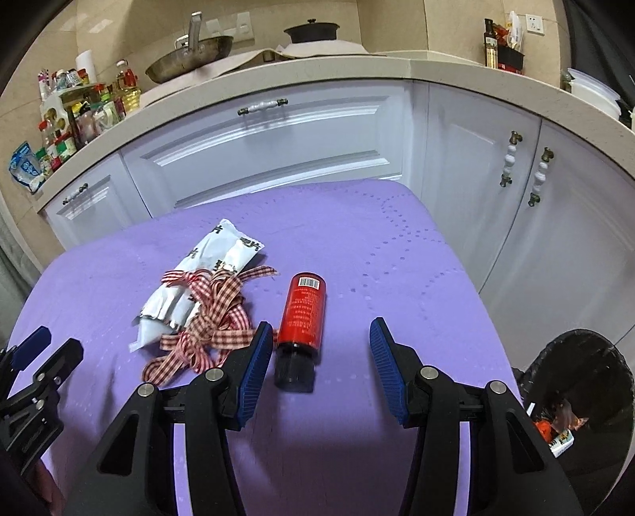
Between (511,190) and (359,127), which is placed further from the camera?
(359,127)

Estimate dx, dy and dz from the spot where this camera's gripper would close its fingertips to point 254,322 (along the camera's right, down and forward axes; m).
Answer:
(-0.045, 0.000, 0.027)

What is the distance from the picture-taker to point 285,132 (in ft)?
1.751

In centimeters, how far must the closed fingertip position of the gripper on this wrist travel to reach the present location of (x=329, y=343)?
1.4

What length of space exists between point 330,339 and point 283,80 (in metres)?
0.552

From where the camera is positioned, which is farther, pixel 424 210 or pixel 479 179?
pixel 479 179

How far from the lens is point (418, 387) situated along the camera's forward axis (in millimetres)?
73

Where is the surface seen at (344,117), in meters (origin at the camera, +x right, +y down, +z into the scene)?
(0.061, -0.387, 0.543)

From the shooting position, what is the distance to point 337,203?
24.3 centimetres

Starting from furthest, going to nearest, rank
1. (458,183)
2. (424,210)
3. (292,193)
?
(458,183) > (292,193) > (424,210)

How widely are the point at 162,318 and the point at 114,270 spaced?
0.605ft

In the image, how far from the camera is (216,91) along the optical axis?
399 mm

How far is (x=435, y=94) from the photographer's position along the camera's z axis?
447 mm

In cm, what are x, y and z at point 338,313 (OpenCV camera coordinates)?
(1.1, 2.9, 15.4)

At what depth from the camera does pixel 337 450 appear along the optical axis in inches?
3.79

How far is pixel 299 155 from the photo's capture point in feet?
1.926

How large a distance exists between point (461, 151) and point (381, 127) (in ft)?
0.771

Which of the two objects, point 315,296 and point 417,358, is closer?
point 417,358

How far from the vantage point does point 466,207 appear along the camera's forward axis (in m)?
0.518

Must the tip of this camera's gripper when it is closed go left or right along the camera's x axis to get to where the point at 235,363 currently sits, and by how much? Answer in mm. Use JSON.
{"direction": "left", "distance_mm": 34}

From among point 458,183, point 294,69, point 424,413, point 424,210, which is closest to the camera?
point 424,413

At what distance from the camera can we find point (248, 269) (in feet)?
0.626

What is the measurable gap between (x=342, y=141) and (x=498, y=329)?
64.8 cm

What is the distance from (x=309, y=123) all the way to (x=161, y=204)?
45.5cm

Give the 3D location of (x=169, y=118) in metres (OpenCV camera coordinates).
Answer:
(-0.348, -0.342, 0.400)

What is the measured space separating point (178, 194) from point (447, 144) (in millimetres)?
715

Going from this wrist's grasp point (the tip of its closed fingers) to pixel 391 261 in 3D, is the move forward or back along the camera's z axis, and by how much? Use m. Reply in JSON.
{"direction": "forward", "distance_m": 0.052}
